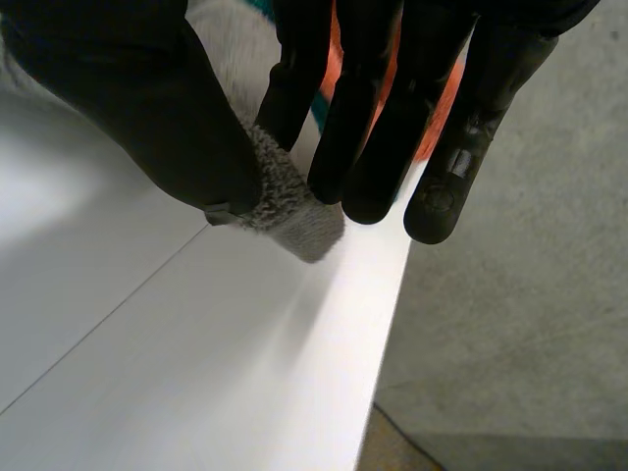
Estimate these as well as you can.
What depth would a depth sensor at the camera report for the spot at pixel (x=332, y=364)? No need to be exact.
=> 20cm
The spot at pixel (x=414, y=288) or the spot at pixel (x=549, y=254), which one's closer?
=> the spot at pixel (x=549, y=254)
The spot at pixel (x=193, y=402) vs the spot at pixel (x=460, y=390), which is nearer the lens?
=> the spot at pixel (x=193, y=402)
